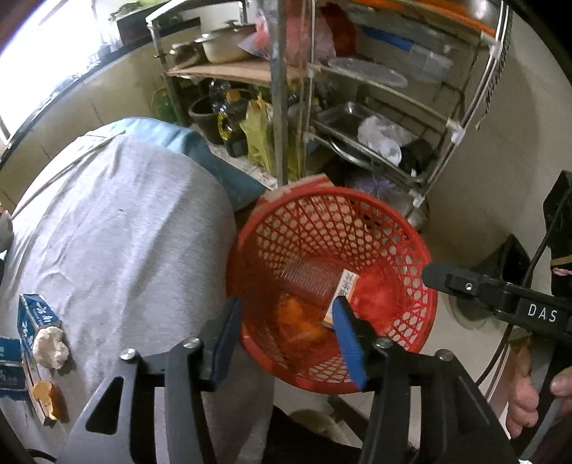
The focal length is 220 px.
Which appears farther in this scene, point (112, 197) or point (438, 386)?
point (112, 197)

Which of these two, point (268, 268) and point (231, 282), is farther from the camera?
point (268, 268)

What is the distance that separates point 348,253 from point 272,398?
250 millimetres

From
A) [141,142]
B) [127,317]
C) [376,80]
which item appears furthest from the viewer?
[376,80]

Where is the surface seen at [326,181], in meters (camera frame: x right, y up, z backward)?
(0.091, 0.140, -0.467)

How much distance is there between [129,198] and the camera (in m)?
0.212

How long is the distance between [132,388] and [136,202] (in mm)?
221

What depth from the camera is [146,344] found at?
0.138m

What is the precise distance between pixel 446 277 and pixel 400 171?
0.331 m

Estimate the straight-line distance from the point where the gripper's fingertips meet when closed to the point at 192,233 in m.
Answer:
0.106

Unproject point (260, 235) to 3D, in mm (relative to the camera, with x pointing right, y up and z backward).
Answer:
(-31, 12, -265)

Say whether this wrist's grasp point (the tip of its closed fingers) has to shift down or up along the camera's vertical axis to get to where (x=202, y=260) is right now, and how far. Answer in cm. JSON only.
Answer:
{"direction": "up", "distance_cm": 2.2}

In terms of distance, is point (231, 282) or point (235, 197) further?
point (235, 197)

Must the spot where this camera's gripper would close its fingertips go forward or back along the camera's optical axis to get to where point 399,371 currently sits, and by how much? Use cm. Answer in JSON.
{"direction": "back", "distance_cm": 7.4}

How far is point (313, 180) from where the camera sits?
46.3 centimetres

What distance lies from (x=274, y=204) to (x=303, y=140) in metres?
0.344

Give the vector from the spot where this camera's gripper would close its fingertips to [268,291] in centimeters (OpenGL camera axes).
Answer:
(-2.4, -3.3, -18.3)

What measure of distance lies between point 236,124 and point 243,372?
2.499 ft

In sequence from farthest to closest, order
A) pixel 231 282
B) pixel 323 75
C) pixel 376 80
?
pixel 323 75
pixel 376 80
pixel 231 282

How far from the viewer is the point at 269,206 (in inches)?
10.37

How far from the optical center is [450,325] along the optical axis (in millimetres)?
684

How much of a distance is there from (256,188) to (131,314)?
1.192 ft

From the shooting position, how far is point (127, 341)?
13.8 cm

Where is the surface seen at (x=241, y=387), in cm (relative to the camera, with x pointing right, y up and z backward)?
(-3.8, -12.2, -15.8)

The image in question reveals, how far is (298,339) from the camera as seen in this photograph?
286mm

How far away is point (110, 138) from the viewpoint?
29.2cm

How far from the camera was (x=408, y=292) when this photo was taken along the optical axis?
25.6cm
